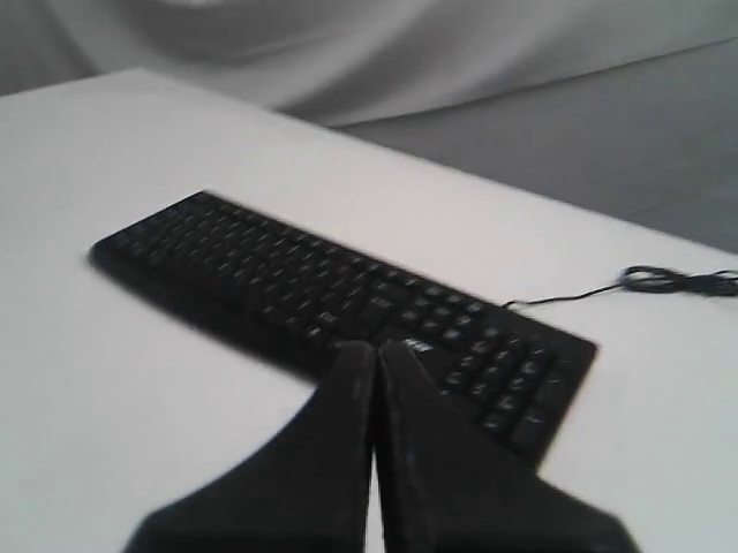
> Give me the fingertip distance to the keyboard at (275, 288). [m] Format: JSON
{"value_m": 0.362}
